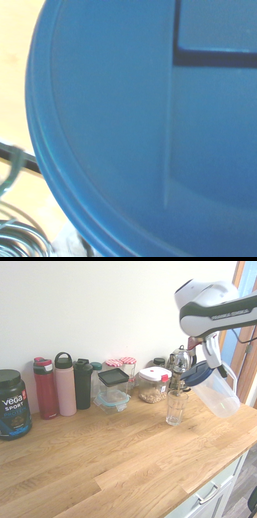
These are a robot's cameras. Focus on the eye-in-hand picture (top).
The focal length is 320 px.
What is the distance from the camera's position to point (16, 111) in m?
0.384

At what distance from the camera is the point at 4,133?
1.298 feet

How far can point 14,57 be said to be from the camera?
0.352 m

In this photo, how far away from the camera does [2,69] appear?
0.357 metres

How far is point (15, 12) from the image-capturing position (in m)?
0.331

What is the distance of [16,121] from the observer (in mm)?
390

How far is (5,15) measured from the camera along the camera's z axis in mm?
330
